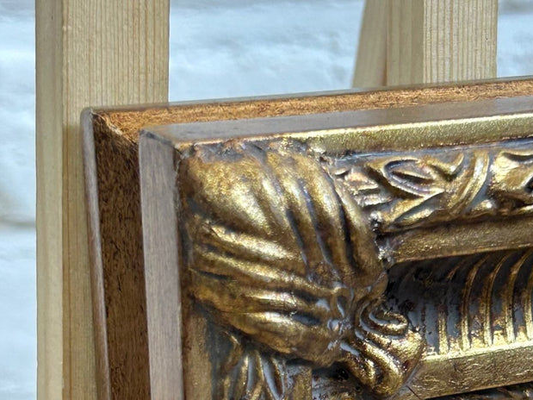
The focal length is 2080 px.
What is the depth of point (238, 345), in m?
0.425
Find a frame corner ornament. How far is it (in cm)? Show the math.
Pixel: (291, 260)
Edge pixels: (193, 153), (401, 384)
Apparent size = sqrt((401 - 193)**2 + (384 - 153)**2) = 311 px
Physical size ~ 6.2 cm
Distance from the camera = focal length * physical size / apparent size = 2080 * 6.2 / 311 = 41.5 cm
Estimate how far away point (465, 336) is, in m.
0.450
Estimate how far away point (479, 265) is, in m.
0.443
